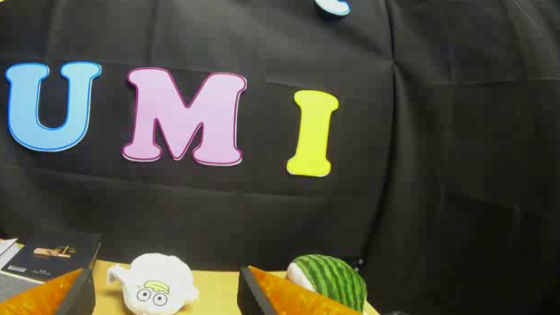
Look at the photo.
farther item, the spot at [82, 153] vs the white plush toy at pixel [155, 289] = spot at [82, 153]
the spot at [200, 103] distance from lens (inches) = 34
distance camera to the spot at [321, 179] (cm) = 103
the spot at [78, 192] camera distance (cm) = 74
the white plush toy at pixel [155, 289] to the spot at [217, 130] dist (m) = 0.56
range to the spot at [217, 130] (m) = 0.88
